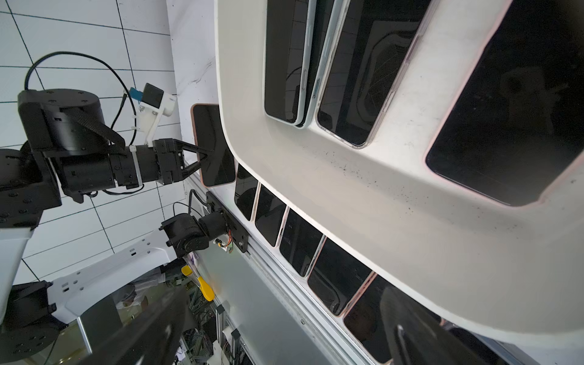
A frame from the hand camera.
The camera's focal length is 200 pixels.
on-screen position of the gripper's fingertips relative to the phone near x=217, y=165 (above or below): Below.
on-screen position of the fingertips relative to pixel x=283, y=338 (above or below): Above.
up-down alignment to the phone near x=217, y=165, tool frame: Down: 6.3 centimetres.
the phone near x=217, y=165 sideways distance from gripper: Left: 13.5 centimetres.
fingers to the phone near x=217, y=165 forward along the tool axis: 31.1 centimetres.
